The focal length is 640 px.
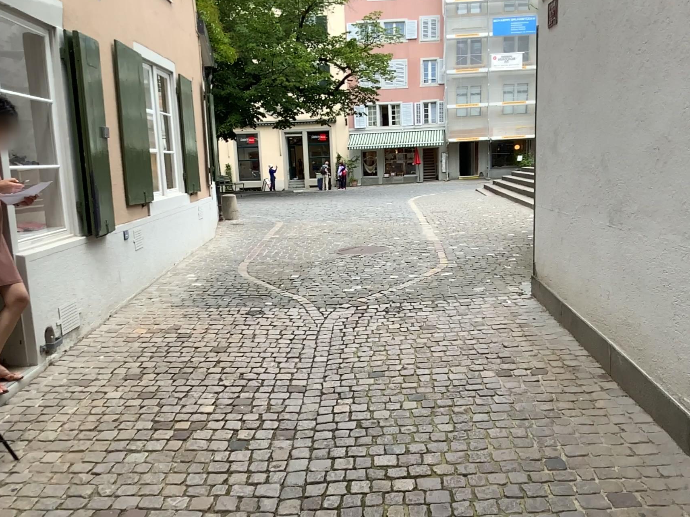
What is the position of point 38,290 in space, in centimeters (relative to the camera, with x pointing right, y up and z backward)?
(-206, -21, -436)

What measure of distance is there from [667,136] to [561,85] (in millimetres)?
1716

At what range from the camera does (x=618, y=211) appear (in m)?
3.31

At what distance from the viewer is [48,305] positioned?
4396 mm

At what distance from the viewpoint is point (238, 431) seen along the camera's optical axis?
3.26 m

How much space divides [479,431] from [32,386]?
263 cm

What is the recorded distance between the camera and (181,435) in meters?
3.23

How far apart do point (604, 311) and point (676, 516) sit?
144cm

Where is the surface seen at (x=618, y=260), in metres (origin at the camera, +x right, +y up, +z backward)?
(1.43, -0.01, -3.33)

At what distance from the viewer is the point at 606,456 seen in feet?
9.00

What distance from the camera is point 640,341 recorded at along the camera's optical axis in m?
3.10

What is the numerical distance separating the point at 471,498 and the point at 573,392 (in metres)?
1.17

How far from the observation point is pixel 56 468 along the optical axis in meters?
2.90

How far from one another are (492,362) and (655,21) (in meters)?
2.08

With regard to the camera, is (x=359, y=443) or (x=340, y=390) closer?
(x=359, y=443)

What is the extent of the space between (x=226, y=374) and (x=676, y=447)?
8.34ft

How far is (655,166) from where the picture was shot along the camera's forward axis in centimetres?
289

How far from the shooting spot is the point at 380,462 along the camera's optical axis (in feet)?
9.38

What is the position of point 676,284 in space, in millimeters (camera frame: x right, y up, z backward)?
(1410, -110, -2720)
